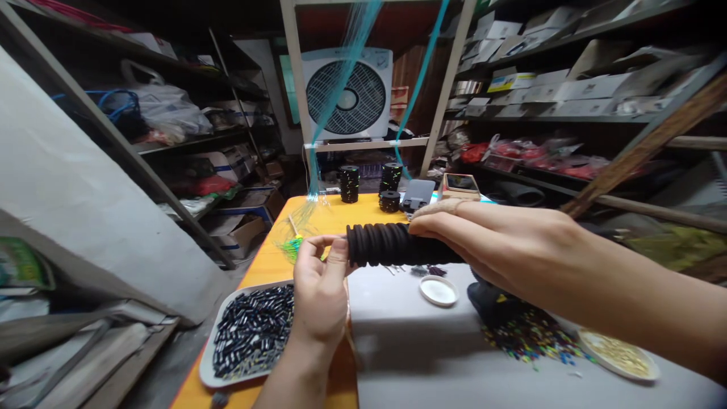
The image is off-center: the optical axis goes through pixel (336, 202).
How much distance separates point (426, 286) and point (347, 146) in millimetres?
562

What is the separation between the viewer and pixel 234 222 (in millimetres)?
1150

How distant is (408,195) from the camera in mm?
500

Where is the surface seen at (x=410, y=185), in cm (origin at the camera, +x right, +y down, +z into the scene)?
(20.8, -6.4, 50.9)

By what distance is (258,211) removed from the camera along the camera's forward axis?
1.219 m

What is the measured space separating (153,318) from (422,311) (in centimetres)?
93.8

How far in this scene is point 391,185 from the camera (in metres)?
0.583

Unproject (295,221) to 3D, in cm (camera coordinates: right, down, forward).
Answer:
(-11.8, 7.2, 51.7)

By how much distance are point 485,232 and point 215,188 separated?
3.900 ft

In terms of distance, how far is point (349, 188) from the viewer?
570mm

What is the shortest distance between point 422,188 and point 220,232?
1095mm

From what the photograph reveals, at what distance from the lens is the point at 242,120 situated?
1.477m

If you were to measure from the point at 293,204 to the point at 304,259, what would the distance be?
0.446 m

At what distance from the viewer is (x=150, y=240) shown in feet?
2.037

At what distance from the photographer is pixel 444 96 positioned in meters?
0.547

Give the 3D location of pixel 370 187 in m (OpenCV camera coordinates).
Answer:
(0.162, -0.099, 0.882)

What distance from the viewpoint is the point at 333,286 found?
0.149 meters

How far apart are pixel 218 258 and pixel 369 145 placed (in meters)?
1.141
